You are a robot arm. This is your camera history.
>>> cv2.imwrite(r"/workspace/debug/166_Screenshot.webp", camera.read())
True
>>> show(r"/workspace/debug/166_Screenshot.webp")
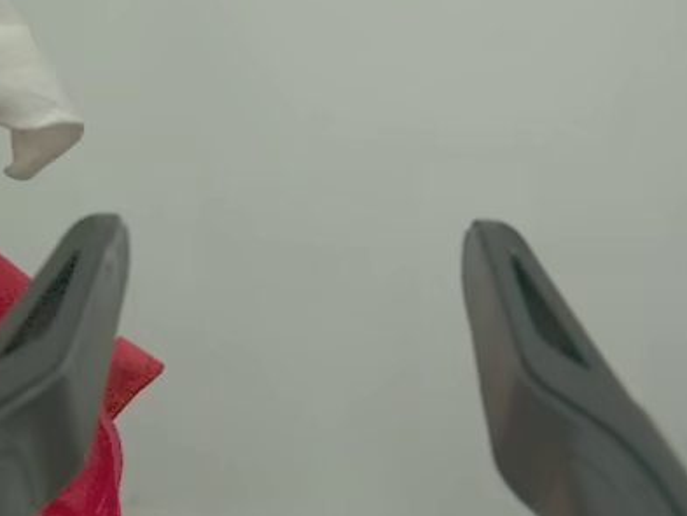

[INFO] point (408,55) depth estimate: 65.1 cm
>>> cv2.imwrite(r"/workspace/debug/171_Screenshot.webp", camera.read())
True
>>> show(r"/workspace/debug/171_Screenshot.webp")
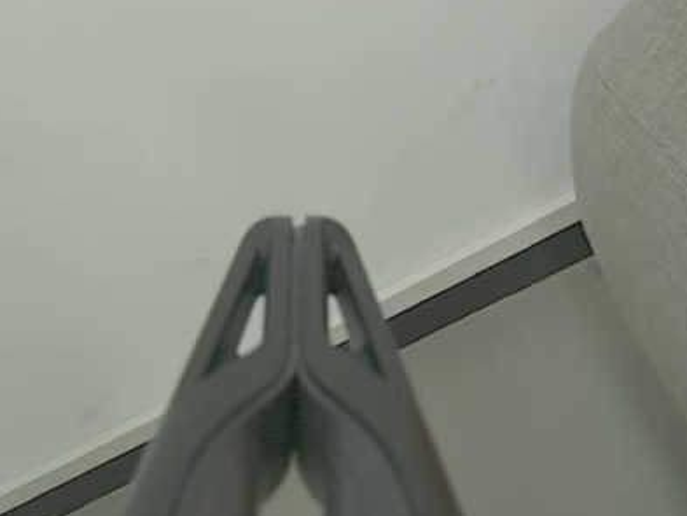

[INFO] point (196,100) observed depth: 70.4 cm
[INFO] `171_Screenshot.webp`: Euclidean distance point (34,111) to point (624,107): 48.7 cm
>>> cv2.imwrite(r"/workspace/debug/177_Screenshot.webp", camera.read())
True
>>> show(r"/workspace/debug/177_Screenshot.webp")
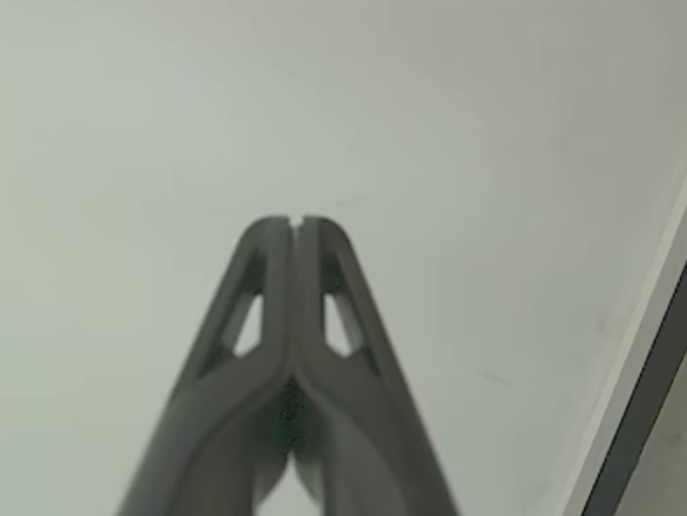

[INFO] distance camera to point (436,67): 68.7 cm
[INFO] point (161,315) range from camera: 81.0 cm
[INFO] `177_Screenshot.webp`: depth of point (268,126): 70.4 cm
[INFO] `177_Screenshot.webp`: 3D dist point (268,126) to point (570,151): 26.5 cm
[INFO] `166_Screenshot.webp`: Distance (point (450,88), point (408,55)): 4.1 cm
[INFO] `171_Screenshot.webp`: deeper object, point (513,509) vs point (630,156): Point (513,509)
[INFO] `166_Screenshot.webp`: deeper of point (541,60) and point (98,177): Point (98,177)
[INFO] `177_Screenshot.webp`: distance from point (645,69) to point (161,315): 48.5 cm
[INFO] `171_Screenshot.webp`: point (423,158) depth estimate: 75.5 cm
